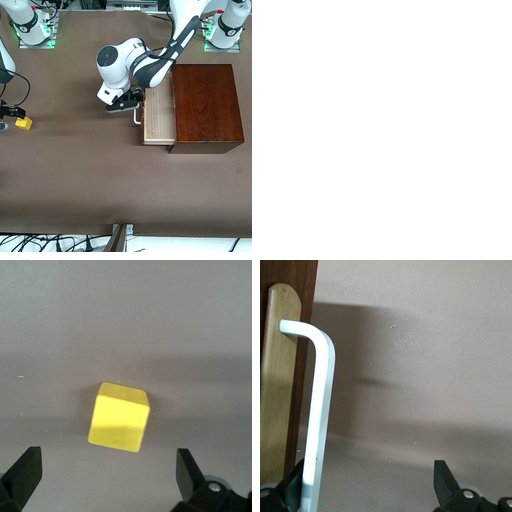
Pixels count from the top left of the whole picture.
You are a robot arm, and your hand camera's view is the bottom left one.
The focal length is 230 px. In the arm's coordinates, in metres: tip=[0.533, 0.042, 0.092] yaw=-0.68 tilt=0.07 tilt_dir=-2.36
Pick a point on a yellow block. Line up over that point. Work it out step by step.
Yellow block: at (119, 417)
Where the gripper would land: (114, 424)
Gap right in the image ≈ 0.006 m
Gap up in the image ≈ 0.007 m
Image right, in the arm's axes = (cos(yaw), sin(yaw)) = (cos(-0.68), sin(-0.68)) = (0.778, -0.629)
Image up, in the arm's axes = (-sin(yaw), cos(yaw)) = (0.629, 0.778)
Move = gap right × image right + gap up × image up = 0.006 × (0.778, -0.629) + 0.007 × (0.629, 0.778) = (0.009, 0.002) m
Target = tip + move = (0.533, 0.042) + (0.009, 0.002) = (0.542, 0.044) m
Length of the move = √(0.009² + 0.002²) = 0.009 m
Already lined up (within 0.02 m)? 0.009 < 0.02, so yes
